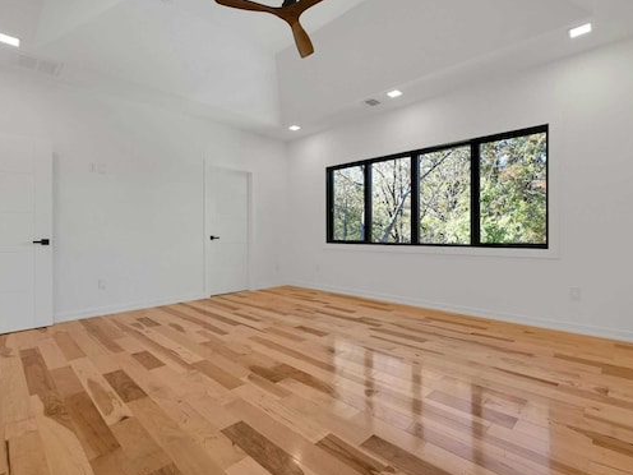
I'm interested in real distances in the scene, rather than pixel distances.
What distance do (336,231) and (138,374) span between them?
399 centimetres

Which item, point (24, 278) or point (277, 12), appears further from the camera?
point (24, 278)

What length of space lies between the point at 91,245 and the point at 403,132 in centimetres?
439

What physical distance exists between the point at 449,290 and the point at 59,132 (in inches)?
203

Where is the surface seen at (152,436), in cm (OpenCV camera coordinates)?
(-84, 101, 182)

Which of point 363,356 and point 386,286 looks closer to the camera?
point 363,356

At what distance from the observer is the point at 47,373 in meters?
2.64

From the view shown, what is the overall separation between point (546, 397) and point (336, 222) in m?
4.23

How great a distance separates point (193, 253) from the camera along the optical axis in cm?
540

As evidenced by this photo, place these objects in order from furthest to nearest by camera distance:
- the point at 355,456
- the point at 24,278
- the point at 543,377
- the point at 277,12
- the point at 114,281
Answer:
1. the point at 114,281
2. the point at 24,278
3. the point at 277,12
4. the point at 543,377
5. the point at 355,456

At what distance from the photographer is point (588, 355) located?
288 cm

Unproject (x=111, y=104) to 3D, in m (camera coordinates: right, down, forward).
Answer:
(-2.67, -1.74, 4.57)

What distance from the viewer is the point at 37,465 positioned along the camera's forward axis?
1.61m

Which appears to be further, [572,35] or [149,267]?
[149,267]

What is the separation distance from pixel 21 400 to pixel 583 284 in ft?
15.5

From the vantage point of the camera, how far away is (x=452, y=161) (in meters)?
4.54

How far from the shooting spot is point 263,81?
5.09m

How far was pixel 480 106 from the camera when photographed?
163 inches

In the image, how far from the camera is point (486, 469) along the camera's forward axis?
1.53 m

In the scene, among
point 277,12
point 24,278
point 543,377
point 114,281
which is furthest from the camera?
point 114,281

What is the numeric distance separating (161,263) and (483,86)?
15.9 feet

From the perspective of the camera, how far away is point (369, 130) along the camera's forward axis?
17.7ft

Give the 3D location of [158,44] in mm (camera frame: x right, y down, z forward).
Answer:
(-1783, -2195, 3948)
